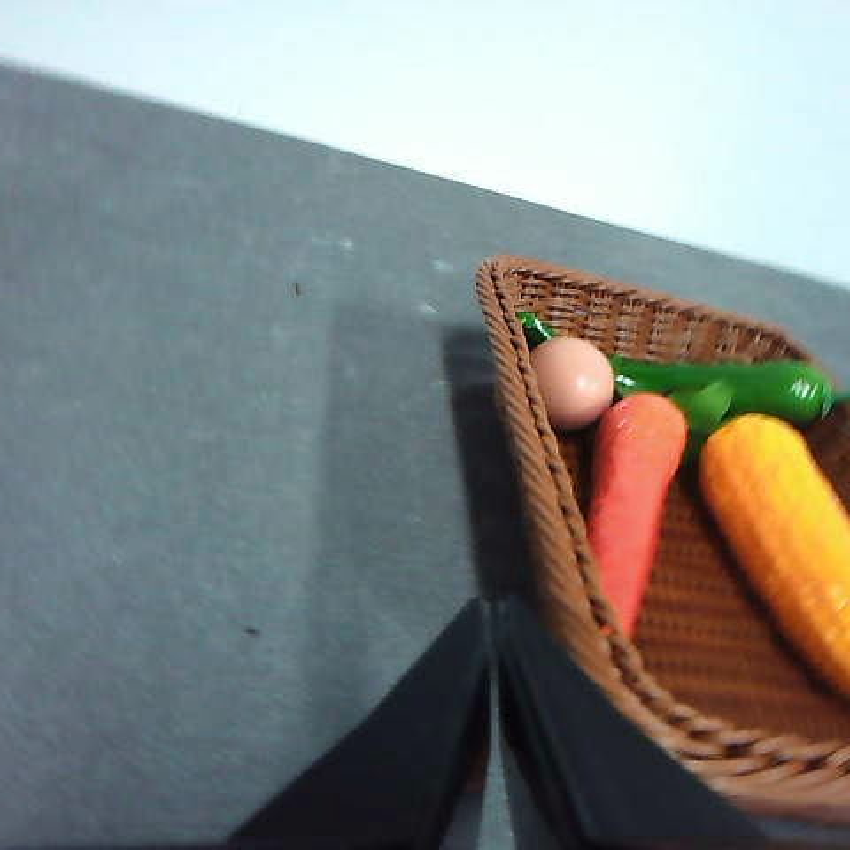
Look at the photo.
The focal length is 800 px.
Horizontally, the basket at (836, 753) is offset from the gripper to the right.
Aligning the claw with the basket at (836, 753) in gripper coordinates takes 8.7 cm right and 8.1 cm down.
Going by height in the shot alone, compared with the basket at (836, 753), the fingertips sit higher.
